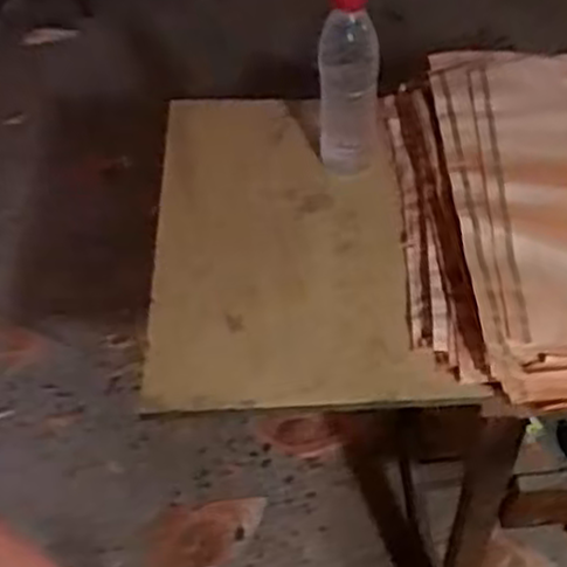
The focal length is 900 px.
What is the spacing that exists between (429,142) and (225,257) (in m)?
0.282

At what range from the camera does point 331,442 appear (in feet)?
5.454

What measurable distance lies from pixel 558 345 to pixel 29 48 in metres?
2.247

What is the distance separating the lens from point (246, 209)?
1032 millimetres

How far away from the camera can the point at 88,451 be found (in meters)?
1.687

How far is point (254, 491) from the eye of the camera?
1608 millimetres

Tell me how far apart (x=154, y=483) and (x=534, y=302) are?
98.5cm

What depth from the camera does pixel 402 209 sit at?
0.992 metres

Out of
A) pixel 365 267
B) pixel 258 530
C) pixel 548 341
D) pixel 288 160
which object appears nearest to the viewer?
pixel 548 341

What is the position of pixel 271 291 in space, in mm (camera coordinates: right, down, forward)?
(-10, 9, 949)

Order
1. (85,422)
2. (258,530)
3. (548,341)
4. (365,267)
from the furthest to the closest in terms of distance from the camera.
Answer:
(85,422), (258,530), (365,267), (548,341)

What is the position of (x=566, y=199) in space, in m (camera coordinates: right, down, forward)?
(0.295, -0.089, 0.916)

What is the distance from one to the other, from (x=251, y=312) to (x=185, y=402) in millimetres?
126

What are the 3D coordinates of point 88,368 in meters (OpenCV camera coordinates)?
(-0.359, 0.162, 1.782)

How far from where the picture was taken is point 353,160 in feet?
3.449

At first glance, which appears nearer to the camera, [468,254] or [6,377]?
[468,254]

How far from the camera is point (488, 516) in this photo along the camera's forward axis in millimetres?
1019

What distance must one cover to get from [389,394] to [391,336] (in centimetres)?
6.0

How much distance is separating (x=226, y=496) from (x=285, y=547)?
147 mm

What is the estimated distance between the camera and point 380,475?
5.308 feet

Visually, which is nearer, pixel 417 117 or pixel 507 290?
pixel 507 290

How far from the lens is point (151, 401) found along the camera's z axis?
2.828 ft
